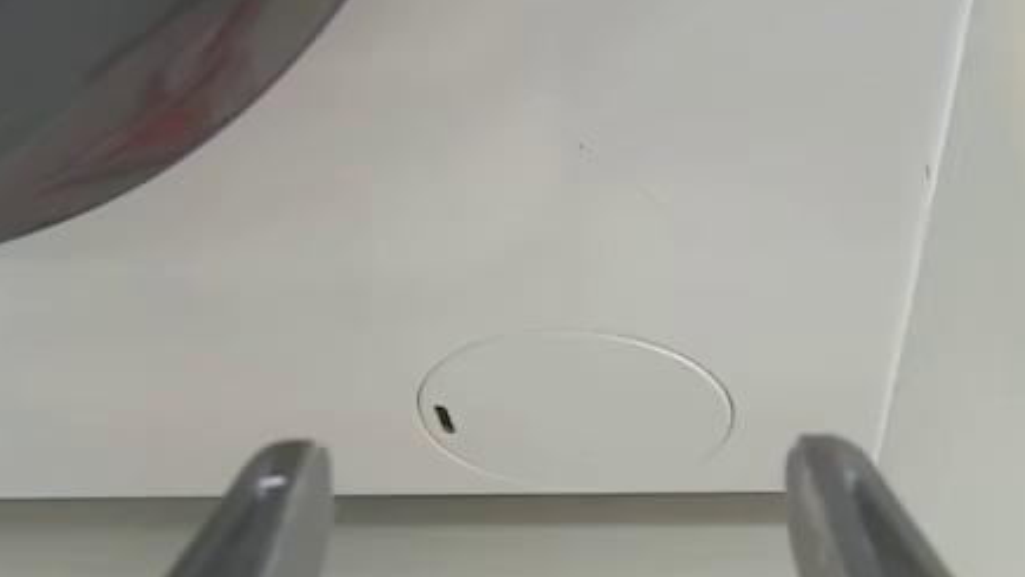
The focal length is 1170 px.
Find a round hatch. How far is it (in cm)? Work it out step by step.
Location: (573, 406)
Edge pixels: (418, 410), (733, 410)
Span in the image = 733 - 418 = 315 px
Physical span ~ 11.8 cm
Depth = focal length * physical span / span in the image = 1170 * 11.8 / 315 = 43.8 cm
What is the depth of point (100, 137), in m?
0.287
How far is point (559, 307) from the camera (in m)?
0.389
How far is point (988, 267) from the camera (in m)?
0.576
